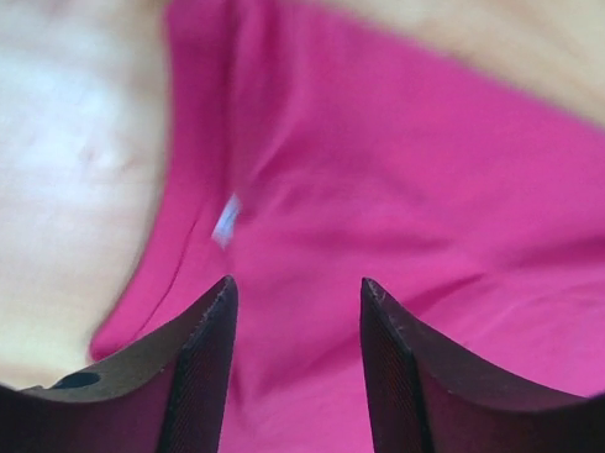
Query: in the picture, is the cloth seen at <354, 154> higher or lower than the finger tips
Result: Higher.
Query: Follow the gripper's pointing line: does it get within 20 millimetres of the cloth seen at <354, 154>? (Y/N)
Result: N.
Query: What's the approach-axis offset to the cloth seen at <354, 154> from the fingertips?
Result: 3.7 inches.
